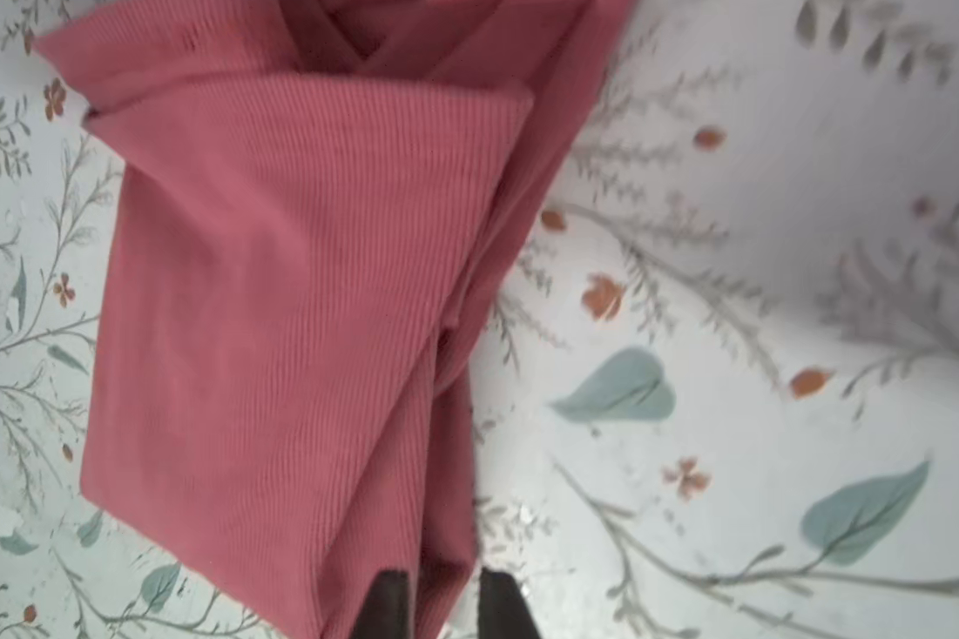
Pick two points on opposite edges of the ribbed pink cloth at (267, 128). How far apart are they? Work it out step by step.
Actual span ≈ 15.5 cm
Endpoints: (52, 61), (536, 213)
Span in the image = sqrt((536 - 52)^2 + (213 - 61)^2) = 507 px
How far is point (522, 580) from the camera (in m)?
0.178
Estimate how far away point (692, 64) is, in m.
0.153
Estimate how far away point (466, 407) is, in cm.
18.2
